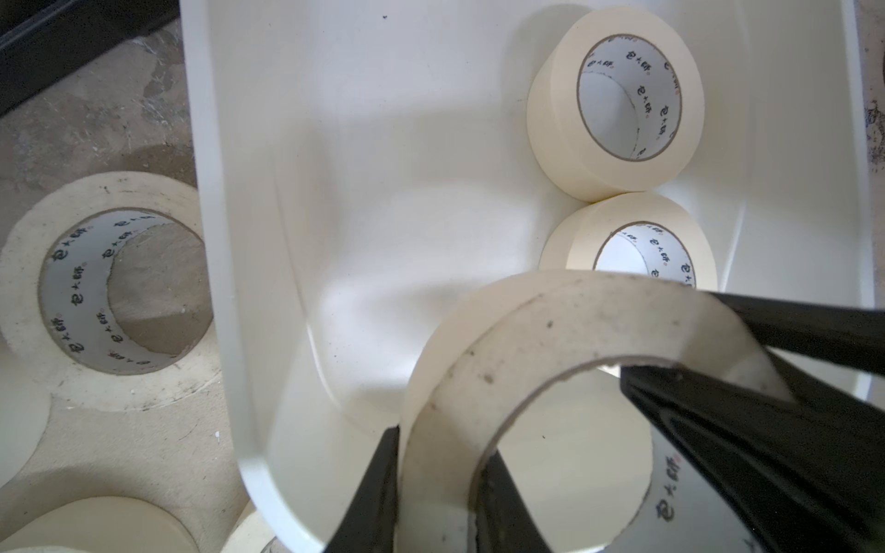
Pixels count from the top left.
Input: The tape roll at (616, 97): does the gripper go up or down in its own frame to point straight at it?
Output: up
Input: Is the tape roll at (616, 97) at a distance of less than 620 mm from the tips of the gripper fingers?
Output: yes
